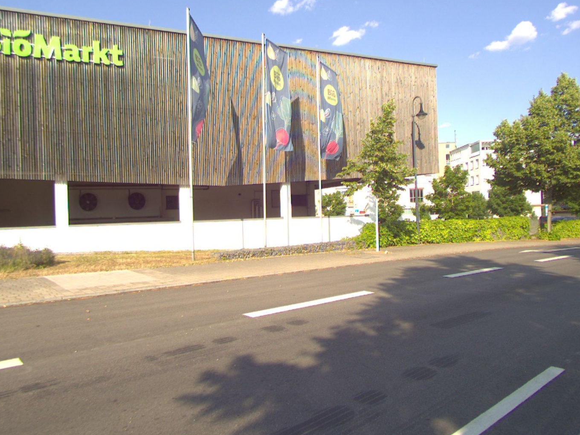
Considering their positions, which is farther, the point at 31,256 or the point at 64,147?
the point at 64,147

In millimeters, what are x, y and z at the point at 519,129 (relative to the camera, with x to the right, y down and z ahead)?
(12346, -4614, 23630)

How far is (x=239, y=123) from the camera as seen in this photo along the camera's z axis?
17.8 m

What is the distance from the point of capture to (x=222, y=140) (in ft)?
57.3

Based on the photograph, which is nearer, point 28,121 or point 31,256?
point 31,256

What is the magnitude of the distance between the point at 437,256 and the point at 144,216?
583 inches

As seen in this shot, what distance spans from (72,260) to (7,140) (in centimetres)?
528

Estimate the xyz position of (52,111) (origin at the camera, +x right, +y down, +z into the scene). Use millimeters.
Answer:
(-8625, -3674, 14788)

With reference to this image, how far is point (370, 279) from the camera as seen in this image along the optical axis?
9623 mm

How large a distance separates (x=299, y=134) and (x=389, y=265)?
28.3 ft

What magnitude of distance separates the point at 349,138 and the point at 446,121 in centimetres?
628

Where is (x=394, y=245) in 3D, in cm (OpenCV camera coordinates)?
(455, 118, 1883)

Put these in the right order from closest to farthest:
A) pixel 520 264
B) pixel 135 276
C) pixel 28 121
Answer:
pixel 135 276 → pixel 520 264 → pixel 28 121

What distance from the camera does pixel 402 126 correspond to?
70.4 ft

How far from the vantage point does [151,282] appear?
8738 millimetres

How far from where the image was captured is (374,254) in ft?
49.0

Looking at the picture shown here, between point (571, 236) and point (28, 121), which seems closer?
point (28, 121)

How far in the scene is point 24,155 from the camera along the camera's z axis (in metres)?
14.4

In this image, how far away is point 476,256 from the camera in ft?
48.3

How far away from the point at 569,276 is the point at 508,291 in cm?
317

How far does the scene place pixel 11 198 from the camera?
19.5m

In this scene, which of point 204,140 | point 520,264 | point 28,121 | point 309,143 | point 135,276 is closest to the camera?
point 135,276

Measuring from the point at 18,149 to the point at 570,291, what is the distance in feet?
53.8
